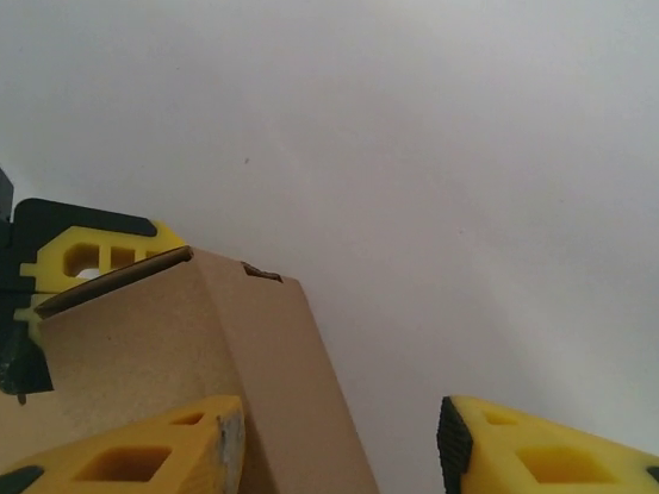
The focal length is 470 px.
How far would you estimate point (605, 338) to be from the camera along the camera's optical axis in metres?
0.170

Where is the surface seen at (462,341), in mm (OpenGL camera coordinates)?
(53, -37, -182)

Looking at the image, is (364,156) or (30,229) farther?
(364,156)

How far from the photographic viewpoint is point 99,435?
0.074 metres

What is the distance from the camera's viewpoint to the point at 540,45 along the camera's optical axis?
18.8 centimetres

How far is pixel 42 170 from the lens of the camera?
243 millimetres

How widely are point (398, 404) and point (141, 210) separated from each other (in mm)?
149

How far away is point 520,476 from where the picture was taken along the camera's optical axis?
6.2 centimetres

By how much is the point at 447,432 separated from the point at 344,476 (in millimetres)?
74

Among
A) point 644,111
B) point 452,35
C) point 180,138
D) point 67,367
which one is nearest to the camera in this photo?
point 67,367

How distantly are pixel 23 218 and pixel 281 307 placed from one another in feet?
0.266

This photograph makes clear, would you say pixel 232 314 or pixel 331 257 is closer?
pixel 232 314

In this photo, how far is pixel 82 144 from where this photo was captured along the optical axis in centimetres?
23.8

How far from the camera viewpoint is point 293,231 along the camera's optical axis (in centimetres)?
20.5

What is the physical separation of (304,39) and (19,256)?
0.150m

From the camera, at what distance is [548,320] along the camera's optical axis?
0.576 ft

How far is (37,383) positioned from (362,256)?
121 millimetres

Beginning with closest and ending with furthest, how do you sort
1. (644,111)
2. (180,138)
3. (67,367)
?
(67,367), (644,111), (180,138)

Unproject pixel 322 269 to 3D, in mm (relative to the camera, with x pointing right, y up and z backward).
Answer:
(-3, -10, -200)

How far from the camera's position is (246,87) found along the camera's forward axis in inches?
8.64

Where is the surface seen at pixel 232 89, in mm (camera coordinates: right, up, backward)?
(-46, 75, -221)

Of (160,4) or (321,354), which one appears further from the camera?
(160,4)
